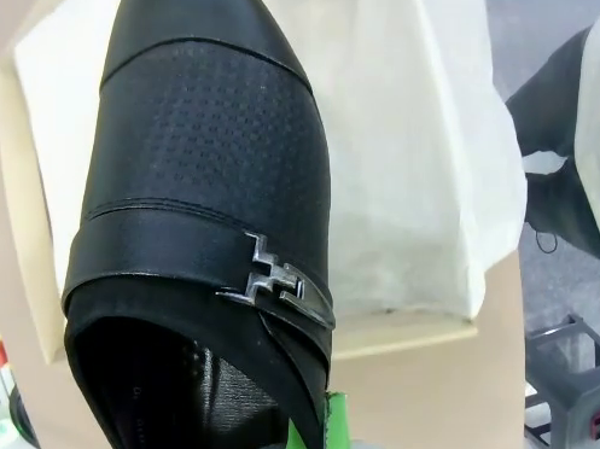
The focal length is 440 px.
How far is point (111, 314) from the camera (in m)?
0.101
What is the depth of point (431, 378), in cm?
39.0
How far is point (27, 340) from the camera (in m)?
0.485
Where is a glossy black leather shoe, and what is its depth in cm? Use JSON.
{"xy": [199, 308], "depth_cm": 10.5}
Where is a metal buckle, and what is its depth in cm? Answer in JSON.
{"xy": [300, 292], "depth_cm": 12.4}
